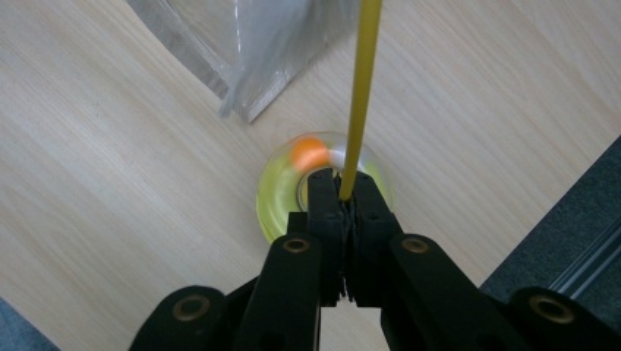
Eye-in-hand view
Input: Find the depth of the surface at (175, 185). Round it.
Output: 26 cm.
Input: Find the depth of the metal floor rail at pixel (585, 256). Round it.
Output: 98 cm.
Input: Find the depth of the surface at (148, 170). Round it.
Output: 26 cm.
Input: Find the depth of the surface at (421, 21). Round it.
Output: 27 cm.
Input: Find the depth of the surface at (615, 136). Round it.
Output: 29 cm.
